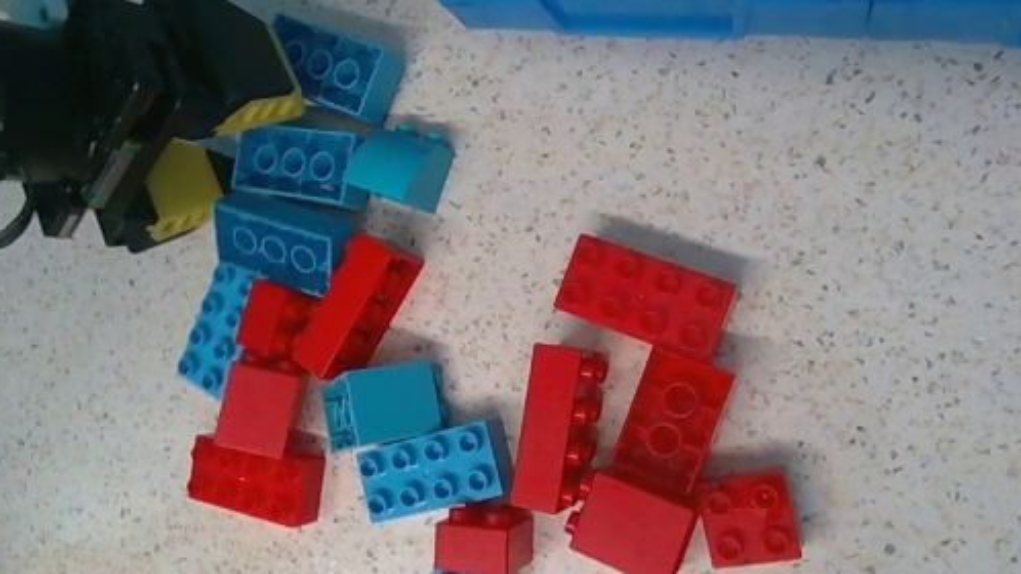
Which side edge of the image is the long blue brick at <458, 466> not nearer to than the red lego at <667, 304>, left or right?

Right.

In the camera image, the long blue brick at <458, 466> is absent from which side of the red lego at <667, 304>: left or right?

Right.

